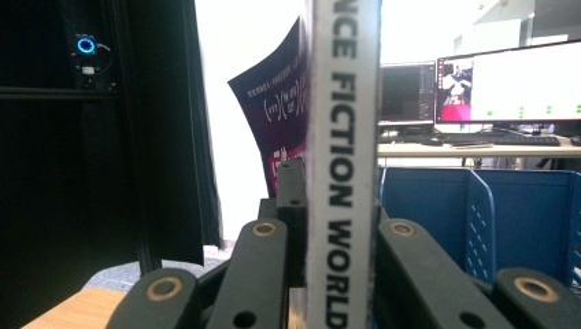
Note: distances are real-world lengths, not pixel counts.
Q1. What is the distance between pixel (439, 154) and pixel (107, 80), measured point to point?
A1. 1.56 m.

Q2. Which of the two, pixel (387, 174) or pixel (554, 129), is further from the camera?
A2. Pixel (554, 129).

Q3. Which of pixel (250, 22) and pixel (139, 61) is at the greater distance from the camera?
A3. Pixel (250, 22).

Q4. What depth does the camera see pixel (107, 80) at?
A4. 1.37 m.

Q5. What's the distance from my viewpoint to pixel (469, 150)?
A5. 1.33 m.

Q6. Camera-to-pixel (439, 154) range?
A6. 1.35 m.

